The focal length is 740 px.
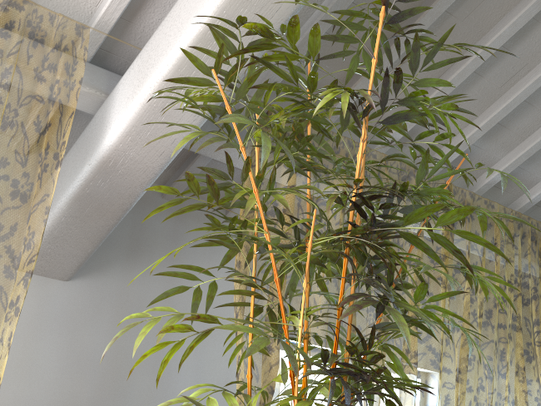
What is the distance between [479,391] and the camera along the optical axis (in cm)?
852

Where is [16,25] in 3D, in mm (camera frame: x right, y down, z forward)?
(-3299, -2311, 9637)

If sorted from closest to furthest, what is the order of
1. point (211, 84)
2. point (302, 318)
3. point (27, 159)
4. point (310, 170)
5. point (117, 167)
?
point (302, 318) → point (310, 170) → point (211, 84) → point (117, 167) → point (27, 159)

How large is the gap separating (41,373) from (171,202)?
79.4 inches

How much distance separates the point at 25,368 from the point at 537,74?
9.85ft

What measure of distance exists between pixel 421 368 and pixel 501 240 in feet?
6.16

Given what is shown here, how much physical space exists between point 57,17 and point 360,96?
272 inches

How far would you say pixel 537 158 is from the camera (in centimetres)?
452

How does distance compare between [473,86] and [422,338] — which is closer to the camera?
[473,86]

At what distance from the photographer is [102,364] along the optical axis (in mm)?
3874

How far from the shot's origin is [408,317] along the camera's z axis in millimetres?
2107

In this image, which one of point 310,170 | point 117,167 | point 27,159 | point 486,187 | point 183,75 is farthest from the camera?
point 27,159

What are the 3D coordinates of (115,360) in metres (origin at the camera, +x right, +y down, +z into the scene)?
(-0.80, 0.81, 3.92)

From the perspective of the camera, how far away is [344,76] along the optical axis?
3769 mm

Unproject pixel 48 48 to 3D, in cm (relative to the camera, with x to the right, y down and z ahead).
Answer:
(-288, -201, 965)

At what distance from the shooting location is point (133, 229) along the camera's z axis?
4.09 m

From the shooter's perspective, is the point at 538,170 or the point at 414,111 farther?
the point at 538,170

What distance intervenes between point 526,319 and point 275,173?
7.95m

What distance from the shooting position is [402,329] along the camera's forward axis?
5.95 ft

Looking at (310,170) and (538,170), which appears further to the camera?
(538,170)

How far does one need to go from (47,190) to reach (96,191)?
6.37 meters

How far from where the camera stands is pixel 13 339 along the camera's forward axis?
11.9 ft

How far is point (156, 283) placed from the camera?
13.5 ft
